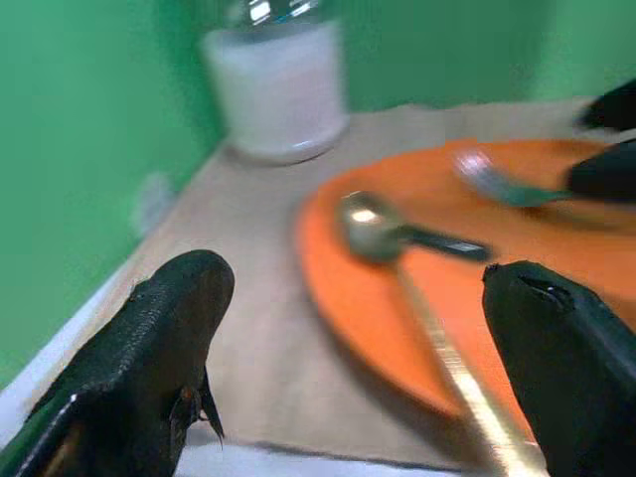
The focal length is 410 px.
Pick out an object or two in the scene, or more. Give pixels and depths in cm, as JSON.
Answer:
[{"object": "spoon", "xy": [373, 226], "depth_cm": 23.7}]

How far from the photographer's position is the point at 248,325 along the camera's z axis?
0.223 meters

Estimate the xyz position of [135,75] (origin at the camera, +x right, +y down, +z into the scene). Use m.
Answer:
(-0.129, -0.113, 0.278)

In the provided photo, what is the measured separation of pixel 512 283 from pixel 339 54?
1.001 feet

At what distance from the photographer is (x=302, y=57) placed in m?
0.298

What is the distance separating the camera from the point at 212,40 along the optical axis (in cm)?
28.9

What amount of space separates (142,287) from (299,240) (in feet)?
0.567

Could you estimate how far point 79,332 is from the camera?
238 millimetres

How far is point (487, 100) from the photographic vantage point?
0.383m

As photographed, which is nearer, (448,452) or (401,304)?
(448,452)

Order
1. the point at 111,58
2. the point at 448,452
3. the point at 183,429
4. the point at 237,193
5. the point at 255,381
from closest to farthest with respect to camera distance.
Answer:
the point at 183,429 → the point at 448,452 → the point at 255,381 → the point at 111,58 → the point at 237,193

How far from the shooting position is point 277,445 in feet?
0.574

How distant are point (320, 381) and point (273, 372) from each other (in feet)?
0.079

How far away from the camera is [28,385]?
215 mm

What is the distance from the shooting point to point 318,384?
0.633ft

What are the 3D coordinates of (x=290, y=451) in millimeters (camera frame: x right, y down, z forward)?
(-13, 91, 173)

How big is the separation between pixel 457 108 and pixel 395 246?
21.6 cm

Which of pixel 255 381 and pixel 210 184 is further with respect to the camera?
pixel 210 184
